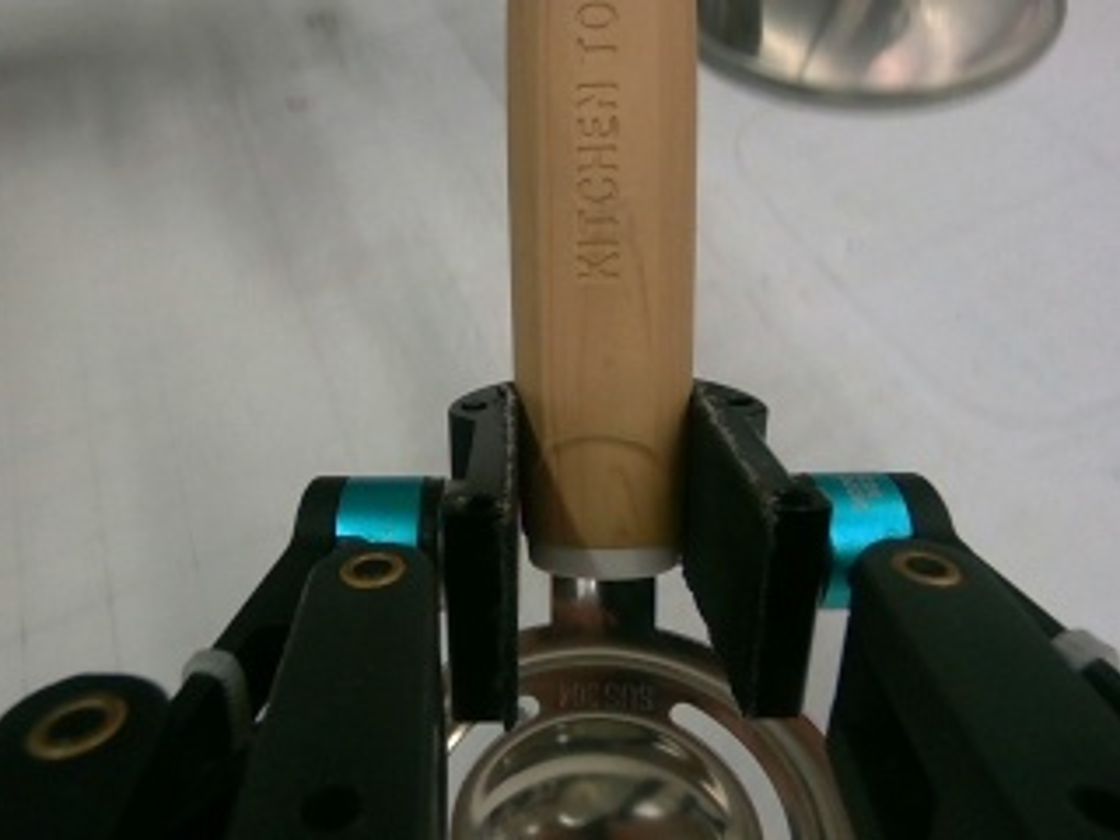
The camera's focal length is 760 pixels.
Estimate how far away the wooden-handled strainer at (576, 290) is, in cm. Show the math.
Actual size ≈ 2.2 cm
Endpoints: (512, 290), (694, 290)
Apparent size = 694 - 512 = 182 px
Depth = focal length * actual size / apparent size = 760 * 2.2 / 182 = 9.2 cm
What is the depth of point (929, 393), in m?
0.20
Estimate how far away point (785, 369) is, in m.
0.21
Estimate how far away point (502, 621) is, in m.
0.07
